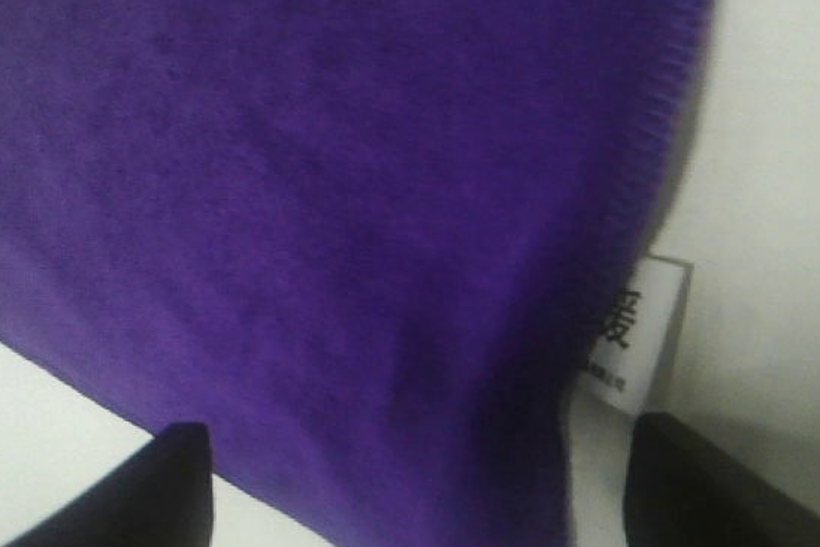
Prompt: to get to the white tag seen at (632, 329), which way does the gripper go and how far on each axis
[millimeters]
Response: right by 31 millimeters, up by 26 millimeters and back by 0 millimeters

